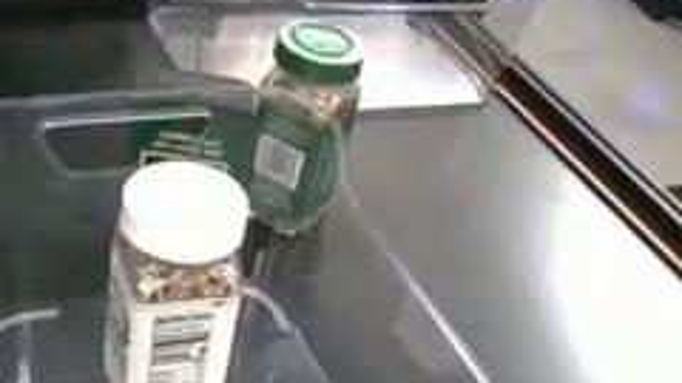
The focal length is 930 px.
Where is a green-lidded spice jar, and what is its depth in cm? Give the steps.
Pixel: (311, 86)
Endpoints: (276, 231), (328, 25)
Apparent size = √((328 - 276)² + (231 - 25)²) = 212 px
True size ≈ 11.2 cm
Depth = focal length · true size / apparent size = 930 · 11.2 / 212 = 49.1 cm
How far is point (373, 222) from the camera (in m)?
0.544
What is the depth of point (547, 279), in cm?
54.1
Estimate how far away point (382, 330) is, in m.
0.471
